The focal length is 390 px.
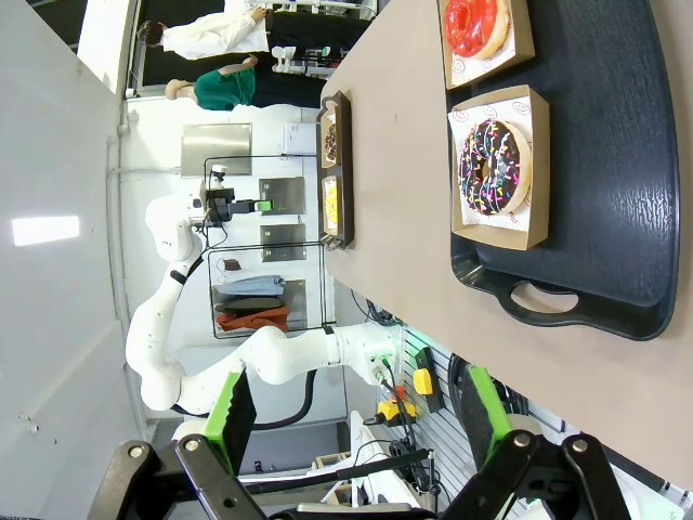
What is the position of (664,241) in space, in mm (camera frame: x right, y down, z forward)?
(215, -19, 209)

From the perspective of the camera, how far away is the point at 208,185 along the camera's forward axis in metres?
0.94

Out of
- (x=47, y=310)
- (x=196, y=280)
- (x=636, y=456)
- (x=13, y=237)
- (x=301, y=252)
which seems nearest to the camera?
(x=636, y=456)

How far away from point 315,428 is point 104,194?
144.31 inches

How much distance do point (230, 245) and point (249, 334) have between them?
3.431 ft

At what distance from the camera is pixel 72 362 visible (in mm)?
2526

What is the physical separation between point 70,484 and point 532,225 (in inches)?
127.74

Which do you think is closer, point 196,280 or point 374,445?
point 374,445

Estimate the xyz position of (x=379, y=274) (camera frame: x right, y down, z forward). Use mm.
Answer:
(55, 11, 775)

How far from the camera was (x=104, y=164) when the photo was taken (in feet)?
11.30

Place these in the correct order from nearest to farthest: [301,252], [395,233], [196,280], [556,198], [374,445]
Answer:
[556,198]
[395,233]
[374,445]
[196,280]
[301,252]

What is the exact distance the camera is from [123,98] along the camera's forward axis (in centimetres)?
377.6

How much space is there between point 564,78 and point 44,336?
308.6 centimetres

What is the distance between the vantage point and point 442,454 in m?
0.83

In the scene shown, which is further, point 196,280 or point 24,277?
point 196,280

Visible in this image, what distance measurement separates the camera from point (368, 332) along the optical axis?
1.09 m

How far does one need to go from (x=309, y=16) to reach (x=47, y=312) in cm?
273.6

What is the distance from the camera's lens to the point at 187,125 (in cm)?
409.7

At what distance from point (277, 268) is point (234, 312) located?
0.72 m

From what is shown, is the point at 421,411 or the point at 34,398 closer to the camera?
the point at 421,411

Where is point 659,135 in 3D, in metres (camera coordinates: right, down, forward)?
(0.212, -0.091, 0.200)

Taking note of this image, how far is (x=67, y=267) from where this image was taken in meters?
2.63

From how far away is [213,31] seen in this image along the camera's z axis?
6.368 ft
